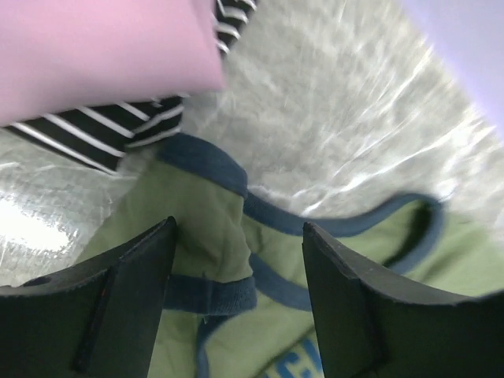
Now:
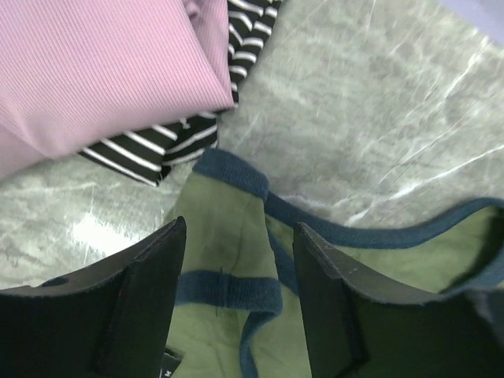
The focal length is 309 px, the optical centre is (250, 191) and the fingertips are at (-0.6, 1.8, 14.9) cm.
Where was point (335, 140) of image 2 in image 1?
[300, 131]
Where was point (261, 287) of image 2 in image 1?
[243, 290]
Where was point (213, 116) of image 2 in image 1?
[185, 95]
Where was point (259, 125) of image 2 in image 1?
[227, 108]
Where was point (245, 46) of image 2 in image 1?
[228, 18]
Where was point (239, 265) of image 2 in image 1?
[223, 270]
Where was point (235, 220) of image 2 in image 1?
[217, 220]
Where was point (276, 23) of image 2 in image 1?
out of view
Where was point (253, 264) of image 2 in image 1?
[236, 266]
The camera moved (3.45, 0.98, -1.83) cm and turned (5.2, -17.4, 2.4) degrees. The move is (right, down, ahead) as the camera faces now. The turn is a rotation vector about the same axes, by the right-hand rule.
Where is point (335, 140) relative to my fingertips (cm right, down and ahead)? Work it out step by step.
Match in image 1: (300, 131)
Lens distortion: small
With the camera's turn undone = (300, 131) rotated by (-5.2, 17.4, -2.4) degrees = (401, 151)
Parallax in x = 401 - 335 = 66 px
Pixels from centre = 401 - 250 = 151 px
Depth = (focal length * move right - pixels from centre * move ahead) / parallax = (309 * 3.45 - 151 * (-1.83)) / 66 = (1066.05 - (-276.33)) / 66 = 1342.38 / 66 = 20.3 cm
Right of the camera = (x - centre x) * depth / focal length = (335 - 250) * 20.3 / 309 = 5.6 cm
Down from the camera = (y - centre y) * depth / focal length = (140 - 191) * 20.3 / 309 = -3.4 cm
Offset = (right, down, depth) - fingertips = (5.6, -3.4, 20.3) - (-0.6, 1.8, 14.9) = (6.2, -5.2, 5.4) cm
If I closed now, would that point be between the fingertips? no
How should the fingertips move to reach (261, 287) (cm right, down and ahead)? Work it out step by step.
Match in image 1: (243, 290)
Lens distortion: small
With the camera's turn undone = (243, 290) rotated by (-5.2, 17.4, -2.4) degrees = (346, 325)
Parallax in x = 346 - 261 = 85 px
Pixels from centre = 346 - 250 = 96 px
Depth = (focal length * move right - pixels from centre * move ahead) / parallax = (309 * 3.45 - 96 * (-1.83)) / 85 = (1066.05 - (-175.68)) / 85 = 1241.73 / 85 = 14.6 cm
Right of the camera = (x - centre x) * depth / focal length = (261 - 250) * 14.6 / 309 = 0.5 cm
Down from the camera = (y - centre y) * depth / focal length = (287 - 191) * 14.6 / 309 = 4.5 cm
Offset = (right, down, depth) - fingertips = (0.5, 4.5, 14.6) - (-0.6, 1.8, 14.9) = (1.1, 2.7, -0.3) cm
If I closed now, would that point be between the fingertips? maybe
